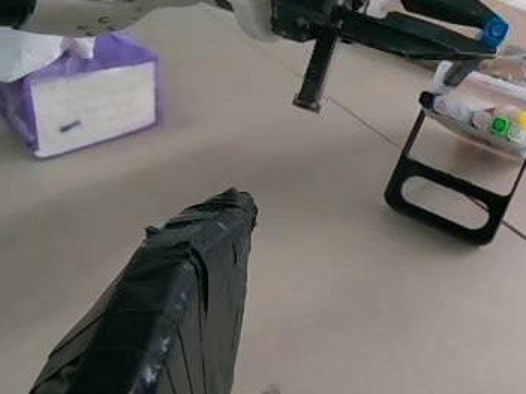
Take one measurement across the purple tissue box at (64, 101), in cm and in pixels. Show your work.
Real size ≈ 9.9 cm
Edges: (8, 121), (160, 70)
Size in the image = sqrt((160 - 8)^2 + (121 - 70)^2) = 160 px
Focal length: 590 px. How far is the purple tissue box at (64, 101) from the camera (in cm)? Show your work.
Distance = focal length * real size / size in the image = 590 * 9.9 / 160 = 36.5 cm
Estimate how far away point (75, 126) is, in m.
0.369
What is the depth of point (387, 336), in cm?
29.0
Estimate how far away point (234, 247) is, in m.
0.091
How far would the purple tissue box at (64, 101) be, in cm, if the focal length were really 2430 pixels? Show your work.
Distance = focal length * real size / size in the image = 2430 * 9.9 / 160 = 150.4 cm
